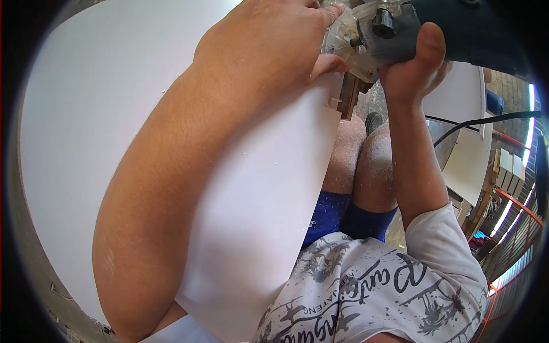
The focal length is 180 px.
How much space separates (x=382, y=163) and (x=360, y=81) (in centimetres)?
19.8

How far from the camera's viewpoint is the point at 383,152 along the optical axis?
31.5 centimetres

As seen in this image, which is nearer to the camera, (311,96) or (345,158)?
(311,96)

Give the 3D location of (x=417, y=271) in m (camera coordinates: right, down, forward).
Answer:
(0.192, 0.135, 0.160)

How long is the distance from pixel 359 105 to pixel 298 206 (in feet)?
2.28

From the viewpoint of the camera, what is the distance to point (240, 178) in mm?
168

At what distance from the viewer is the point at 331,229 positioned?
418mm

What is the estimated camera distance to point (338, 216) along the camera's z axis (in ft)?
1.32

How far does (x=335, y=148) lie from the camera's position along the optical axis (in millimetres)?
366

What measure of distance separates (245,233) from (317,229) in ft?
0.84

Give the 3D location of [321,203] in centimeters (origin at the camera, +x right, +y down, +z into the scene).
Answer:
(9.4, 6.4, 38.4)

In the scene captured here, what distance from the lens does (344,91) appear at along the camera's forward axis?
20.3 centimetres

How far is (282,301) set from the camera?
0.657 feet

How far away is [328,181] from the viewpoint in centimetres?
37.2

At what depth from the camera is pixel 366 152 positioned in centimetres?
34.5

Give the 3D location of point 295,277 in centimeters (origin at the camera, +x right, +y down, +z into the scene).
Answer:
(2.5, 16.4, 24.9)

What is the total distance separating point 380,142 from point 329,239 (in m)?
0.25

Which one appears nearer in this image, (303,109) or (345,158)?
(303,109)

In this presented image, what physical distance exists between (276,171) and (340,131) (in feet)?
0.83

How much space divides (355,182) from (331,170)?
0.241 ft
